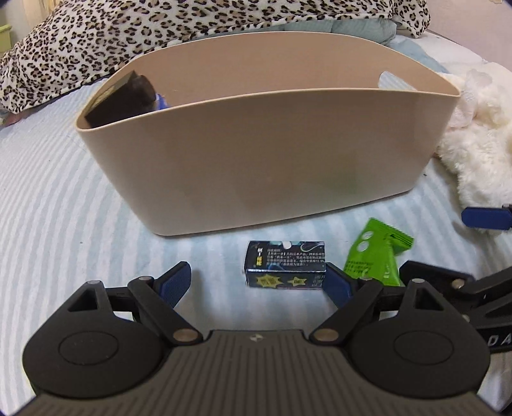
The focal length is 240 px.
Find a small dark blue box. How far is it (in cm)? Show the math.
Pixel: (285, 269)
Opposite edges: (244, 264), (325, 265)
Size in pixels = sqrt((325 - 244)^2 + (265 - 264)^2) = 81 px
Physical size ≈ 4.9 cm
Distance from the camera = focal length * physical size / size in pixels = 240 * 4.9 / 81 = 14.5 cm
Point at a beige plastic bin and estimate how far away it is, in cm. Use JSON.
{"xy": [256, 154], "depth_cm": 12.7}
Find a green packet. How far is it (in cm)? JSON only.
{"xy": [378, 256], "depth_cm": 14.6}
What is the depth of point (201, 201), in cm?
15.3
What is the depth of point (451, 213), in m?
0.191
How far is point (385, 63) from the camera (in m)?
0.218
